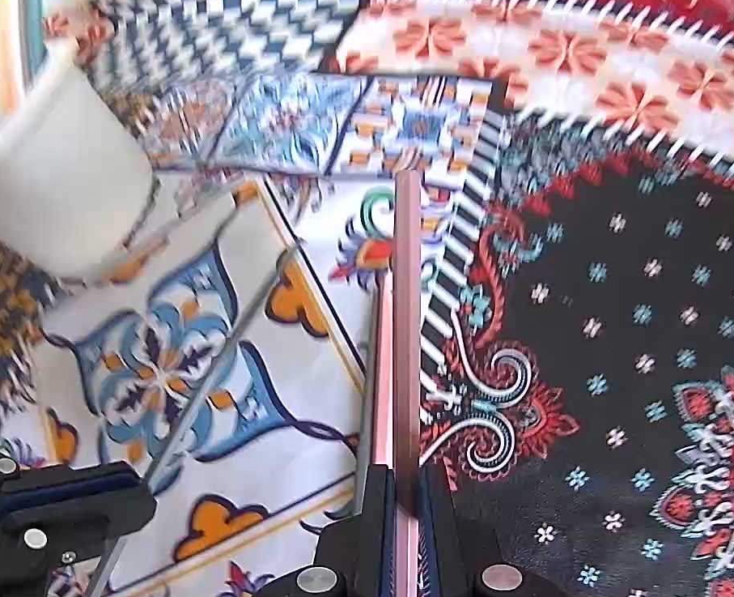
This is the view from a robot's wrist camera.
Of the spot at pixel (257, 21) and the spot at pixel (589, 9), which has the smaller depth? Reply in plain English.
The nearer one is the spot at pixel (589, 9).

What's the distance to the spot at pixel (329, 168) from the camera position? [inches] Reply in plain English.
The depth is 8.1in.

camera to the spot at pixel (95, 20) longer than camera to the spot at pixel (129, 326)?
yep

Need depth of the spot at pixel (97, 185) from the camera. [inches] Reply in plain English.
It's 7.6in away.

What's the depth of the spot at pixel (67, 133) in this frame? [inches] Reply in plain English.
I'd estimate 6.6in.

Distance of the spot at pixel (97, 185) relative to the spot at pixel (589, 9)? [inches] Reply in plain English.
Straight line: 10.0in.

